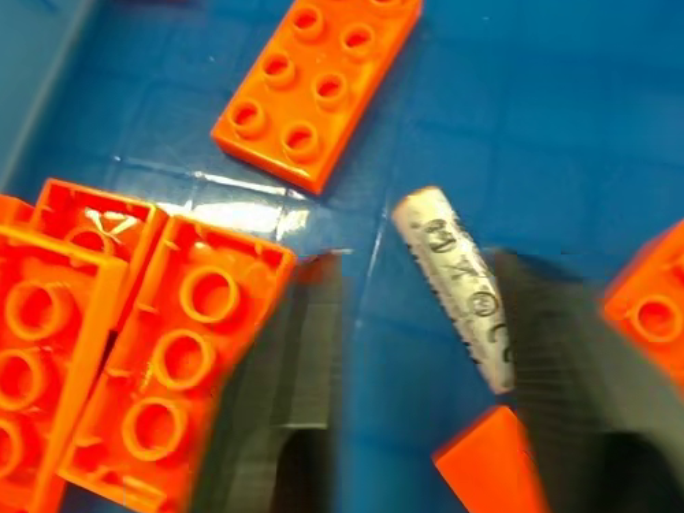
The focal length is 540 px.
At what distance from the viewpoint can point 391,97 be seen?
0.147m

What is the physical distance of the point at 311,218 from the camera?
0.137 m

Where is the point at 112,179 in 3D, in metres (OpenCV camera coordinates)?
(-0.062, -0.021, 0.145)

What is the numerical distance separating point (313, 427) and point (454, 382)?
0.230 feet

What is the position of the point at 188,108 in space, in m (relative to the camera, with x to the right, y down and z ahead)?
(-0.044, -0.042, 0.150)

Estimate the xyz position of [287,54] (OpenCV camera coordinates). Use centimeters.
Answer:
(-1.4, -5.3, 13.8)

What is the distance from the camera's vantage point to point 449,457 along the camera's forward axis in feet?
0.349

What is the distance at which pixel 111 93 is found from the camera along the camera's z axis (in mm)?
153

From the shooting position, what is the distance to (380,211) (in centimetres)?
13.7

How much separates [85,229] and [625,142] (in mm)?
137

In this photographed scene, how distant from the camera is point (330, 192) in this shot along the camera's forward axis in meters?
0.140

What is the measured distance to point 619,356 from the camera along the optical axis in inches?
2.58

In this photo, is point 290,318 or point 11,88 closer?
point 290,318

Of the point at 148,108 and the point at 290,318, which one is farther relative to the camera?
the point at 148,108

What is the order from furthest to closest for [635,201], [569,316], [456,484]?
[635,201] → [456,484] → [569,316]

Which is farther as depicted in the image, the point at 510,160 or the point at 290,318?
the point at 510,160

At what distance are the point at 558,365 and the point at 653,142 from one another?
0.097 m

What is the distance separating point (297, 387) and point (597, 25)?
139 mm

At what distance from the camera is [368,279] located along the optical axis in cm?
13.2

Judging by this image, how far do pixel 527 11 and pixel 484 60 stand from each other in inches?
0.81

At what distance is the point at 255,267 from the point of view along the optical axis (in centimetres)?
12.6

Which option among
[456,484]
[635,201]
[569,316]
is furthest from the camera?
[635,201]
